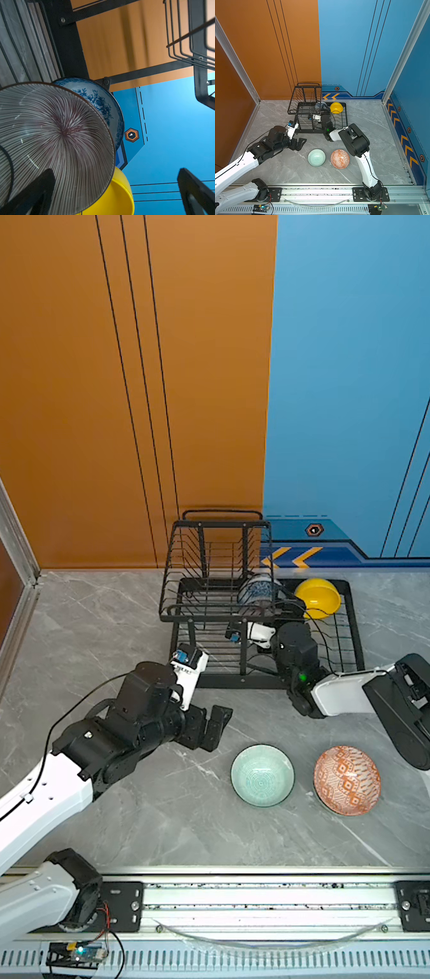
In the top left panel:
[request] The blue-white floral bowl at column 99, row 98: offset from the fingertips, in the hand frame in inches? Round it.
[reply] 1 to the left, 0 up and 4 forward
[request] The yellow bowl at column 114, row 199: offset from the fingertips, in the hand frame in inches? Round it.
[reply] 0 to the left, 6 down and 2 forward
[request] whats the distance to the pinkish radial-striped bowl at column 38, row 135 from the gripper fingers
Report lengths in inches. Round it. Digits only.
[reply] 4
